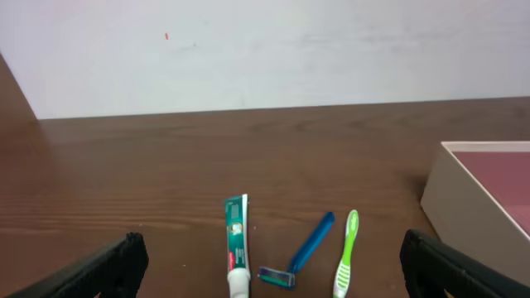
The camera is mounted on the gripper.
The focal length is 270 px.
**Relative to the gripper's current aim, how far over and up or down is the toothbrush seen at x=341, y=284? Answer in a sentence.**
In the plane normal to the approach direction, the tool must move to align with the toothbrush seen at x=341, y=284 by 2.7 inches to the right and 5.8 inches down.

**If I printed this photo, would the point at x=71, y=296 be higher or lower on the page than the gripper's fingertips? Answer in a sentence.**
The point at x=71, y=296 is lower in the photo.

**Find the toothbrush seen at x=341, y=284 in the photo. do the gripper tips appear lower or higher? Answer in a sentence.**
The gripper tips are higher in the photo.

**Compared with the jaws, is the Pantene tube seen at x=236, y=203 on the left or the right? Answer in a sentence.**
Measured against the claw, the Pantene tube seen at x=236, y=203 lies left.

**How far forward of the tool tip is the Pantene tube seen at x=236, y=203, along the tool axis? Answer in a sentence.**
The approach-axis offset between the TCP and the Pantene tube seen at x=236, y=203 is 8.0 inches.

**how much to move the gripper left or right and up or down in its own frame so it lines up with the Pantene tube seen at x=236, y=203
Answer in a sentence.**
Move the gripper 1.5 inches to the left and 5.4 inches down.

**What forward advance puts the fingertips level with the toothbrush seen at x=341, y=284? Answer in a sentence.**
Moving straight along its axis, the tool tip reaches the level of the toothbrush seen at x=341, y=284 after 3.8 inches.

